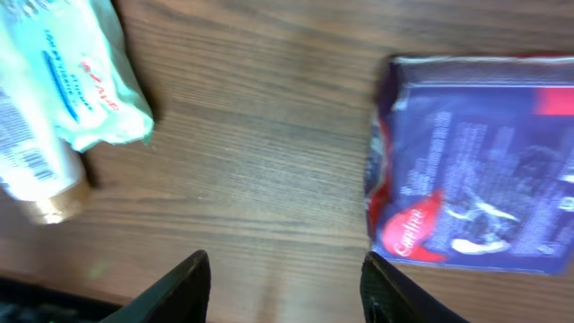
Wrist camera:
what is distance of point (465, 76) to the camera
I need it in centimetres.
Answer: The z-distance from the camera to point (465, 76) is 13.8 centimeters.
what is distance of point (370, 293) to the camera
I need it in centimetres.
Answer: The z-distance from the camera to point (370, 293) is 8.5 centimeters.
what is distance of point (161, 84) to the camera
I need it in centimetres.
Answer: The z-distance from the camera to point (161, 84) is 21.5 centimeters.
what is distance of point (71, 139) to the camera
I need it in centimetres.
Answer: The z-distance from the camera to point (71, 139) is 21.8 centimeters.
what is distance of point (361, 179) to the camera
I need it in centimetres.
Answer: The z-distance from the camera to point (361, 179) is 23.0 centimeters.
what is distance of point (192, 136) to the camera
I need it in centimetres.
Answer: The z-distance from the camera to point (192, 136) is 23.3 centimeters.
